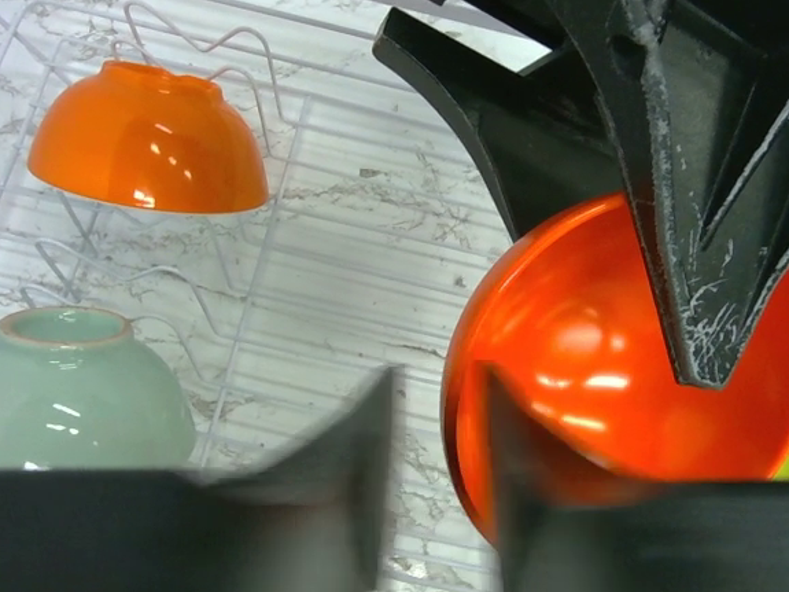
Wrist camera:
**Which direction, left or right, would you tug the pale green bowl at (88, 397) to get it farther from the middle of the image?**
Left

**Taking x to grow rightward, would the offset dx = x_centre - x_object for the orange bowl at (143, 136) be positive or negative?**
Positive

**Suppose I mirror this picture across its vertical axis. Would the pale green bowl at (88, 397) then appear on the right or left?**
Right

